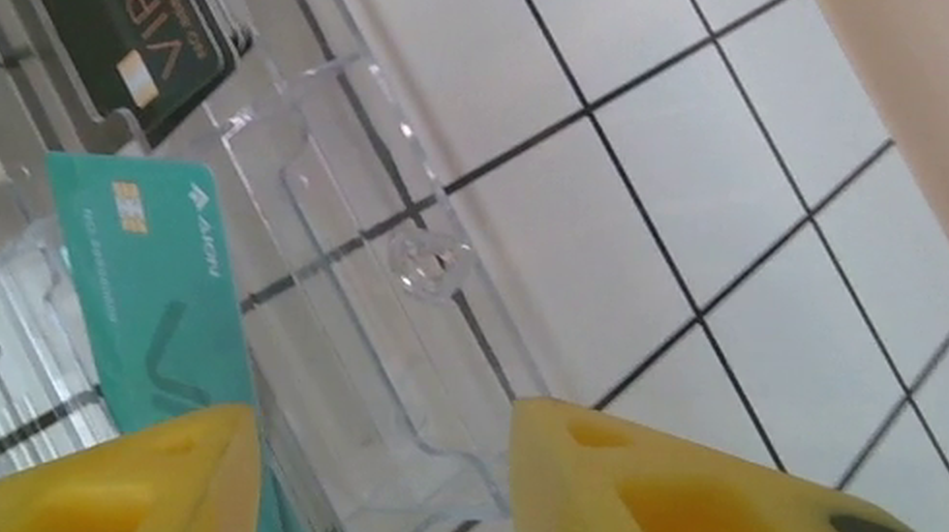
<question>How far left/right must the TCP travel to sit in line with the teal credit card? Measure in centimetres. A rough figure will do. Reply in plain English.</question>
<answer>Something like 5 cm left.</answer>
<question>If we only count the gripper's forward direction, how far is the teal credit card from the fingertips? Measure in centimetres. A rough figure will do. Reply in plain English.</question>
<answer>Something like 7 cm.</answer>
